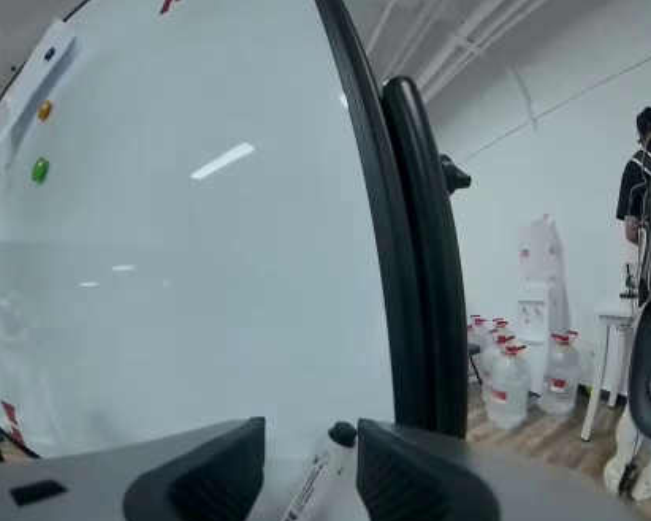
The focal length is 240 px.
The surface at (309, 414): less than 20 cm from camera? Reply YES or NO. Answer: YES
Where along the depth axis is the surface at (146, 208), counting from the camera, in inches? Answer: 5.5
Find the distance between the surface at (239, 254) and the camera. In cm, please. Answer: 13.2
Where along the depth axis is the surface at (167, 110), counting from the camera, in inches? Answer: 6.0
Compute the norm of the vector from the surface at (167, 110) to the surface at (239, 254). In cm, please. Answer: 13.6
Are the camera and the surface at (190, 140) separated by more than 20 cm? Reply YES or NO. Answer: NO
